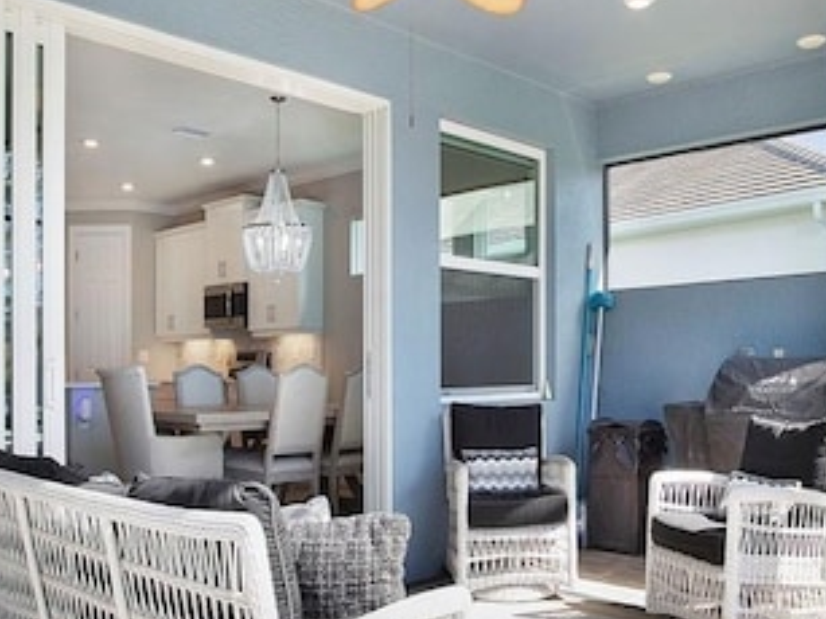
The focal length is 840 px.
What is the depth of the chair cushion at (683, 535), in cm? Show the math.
Opposite edges: (650, 531), (725, 543)
Physical span ≈ 31.6 cm
Span in pixels = √((725 − 650)² + (543 − 531)²) = 76 px
Depth = focal length × physical span ÷ span in pixels = 840 × 31.6 ÷ 76 = 349.3 cm
